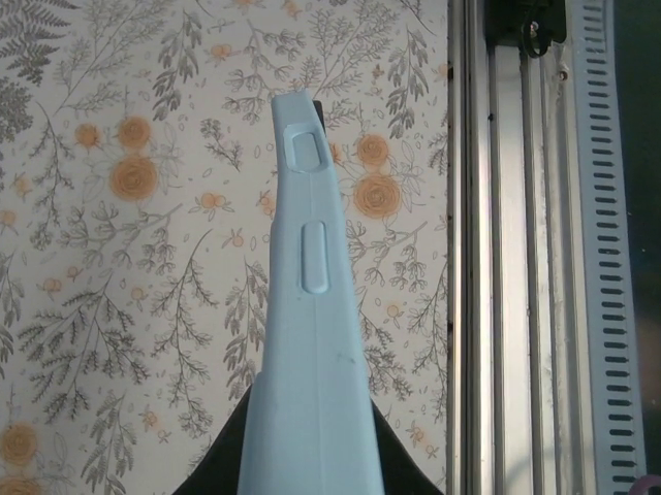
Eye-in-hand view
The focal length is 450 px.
Input: Depth estimate for point (x=217, y=231), please. I need it in inches. Just the number.
Output: 14.1
Input: How far away from the viewer does point (x=89, y=225) sit, in inches? Just the number.
Output: 13.7
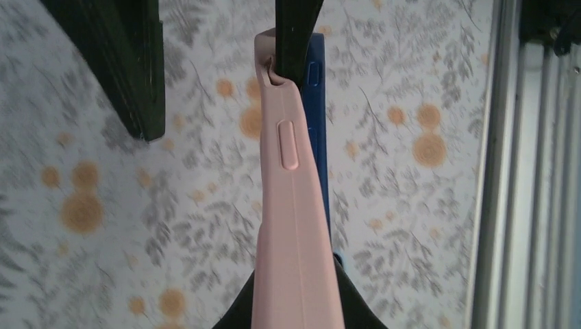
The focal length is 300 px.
Input: Depth estimate for point (x=388, y=279), please. I need it in inches. Just the number.
Output: 13.0
Input: How far away from the viewer does point (x=293, y=137) sit, in inches? Just the number.
Output: 2.8
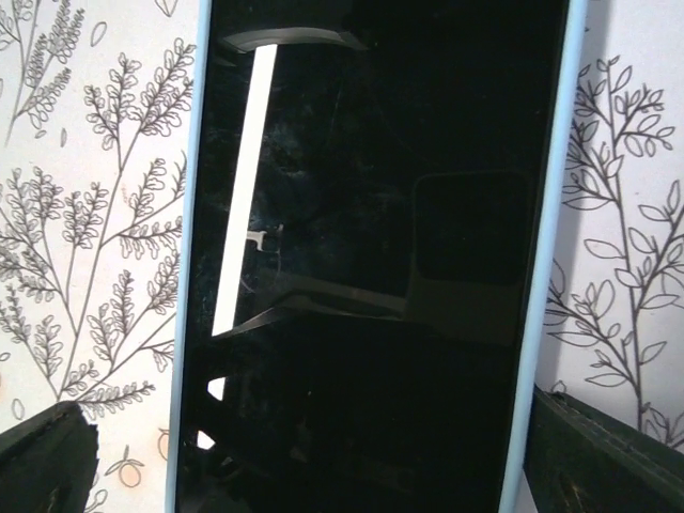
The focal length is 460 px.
Input: Depth estimate for point (x=637, y=232), please. I need it in inches. Just the number.
Output: 3.7
Input: How far away from the viewer does point (x=552, y=383) sit, in inches? Just the number.
Output: 3.9
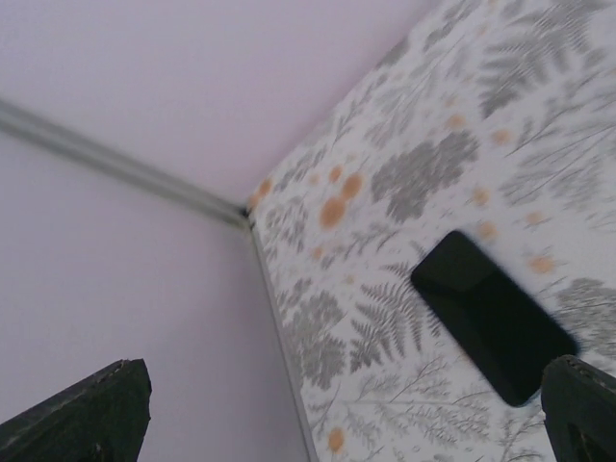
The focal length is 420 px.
Input: Depth estimate for point (x=3, y=121), please. I need it in inches. Just the number.
Output: 18.7
Input: How far away from the viewer does point (x=467, y=418) sit, in inches? Just the number.
Output: 12.7
